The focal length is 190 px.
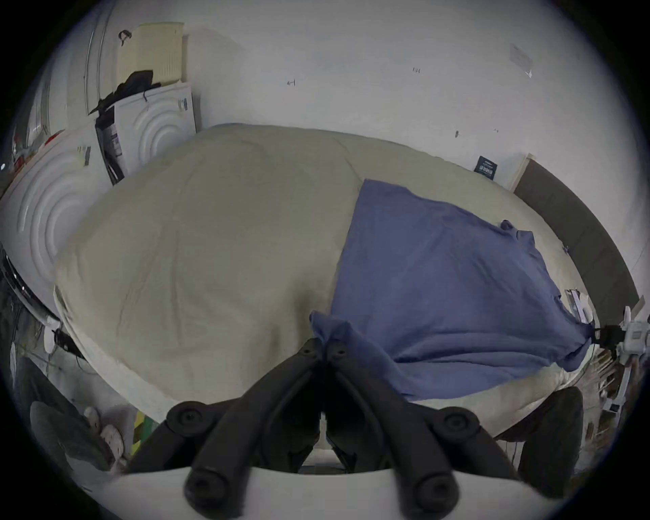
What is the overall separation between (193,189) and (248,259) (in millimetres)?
269

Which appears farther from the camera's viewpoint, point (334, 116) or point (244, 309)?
point (334, 116)

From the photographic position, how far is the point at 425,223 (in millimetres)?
327

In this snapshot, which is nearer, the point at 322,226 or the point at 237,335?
the point at 237,335

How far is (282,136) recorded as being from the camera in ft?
2.156

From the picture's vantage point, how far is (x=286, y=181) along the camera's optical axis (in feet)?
1.264

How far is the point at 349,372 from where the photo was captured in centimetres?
7.6

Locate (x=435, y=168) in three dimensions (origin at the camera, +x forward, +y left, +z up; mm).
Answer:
(656, -460, 384)

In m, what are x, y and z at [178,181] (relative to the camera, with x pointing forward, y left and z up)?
(0.368, 0.375, 0.201)

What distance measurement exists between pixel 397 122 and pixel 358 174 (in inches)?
28.52

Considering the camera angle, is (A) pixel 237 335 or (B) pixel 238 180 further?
(B) pixel 238 180

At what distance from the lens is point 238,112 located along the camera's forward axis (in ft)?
2.782

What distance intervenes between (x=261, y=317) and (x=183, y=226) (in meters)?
0.226

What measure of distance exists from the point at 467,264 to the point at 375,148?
63.6 centimetres

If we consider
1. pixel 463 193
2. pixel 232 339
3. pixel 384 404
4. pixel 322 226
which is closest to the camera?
pixel 384 404

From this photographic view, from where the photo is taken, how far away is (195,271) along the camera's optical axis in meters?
0.221

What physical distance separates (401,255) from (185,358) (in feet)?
1.023

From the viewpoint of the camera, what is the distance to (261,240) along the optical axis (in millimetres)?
267

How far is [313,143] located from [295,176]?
1.056 feet

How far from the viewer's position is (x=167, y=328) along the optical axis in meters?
0.170

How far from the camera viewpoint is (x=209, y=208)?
0.305m

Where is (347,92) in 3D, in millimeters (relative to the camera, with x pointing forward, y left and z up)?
(744, -117, 878)

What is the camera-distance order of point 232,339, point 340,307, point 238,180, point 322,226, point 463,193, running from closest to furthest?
point 232,339, point 340,307, point 322,226, point 238,180, point 463,193
